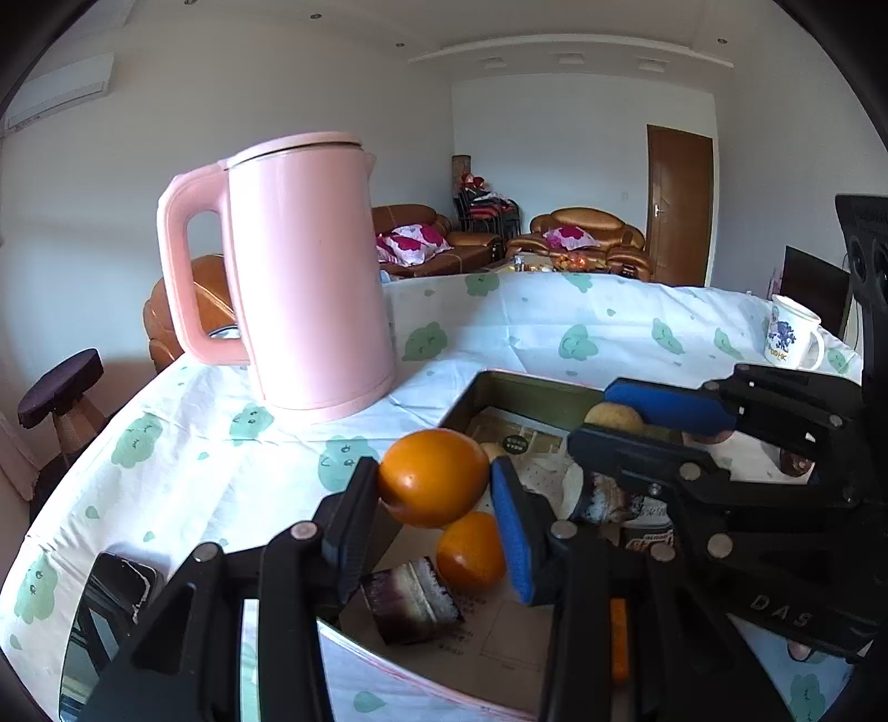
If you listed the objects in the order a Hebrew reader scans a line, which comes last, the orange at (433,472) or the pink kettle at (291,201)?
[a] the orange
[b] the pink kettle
b
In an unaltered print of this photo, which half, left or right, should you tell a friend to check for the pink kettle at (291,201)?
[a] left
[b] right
a
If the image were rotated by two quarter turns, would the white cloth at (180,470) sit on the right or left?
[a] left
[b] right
b
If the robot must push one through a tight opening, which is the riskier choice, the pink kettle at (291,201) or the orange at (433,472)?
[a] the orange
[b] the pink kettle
b
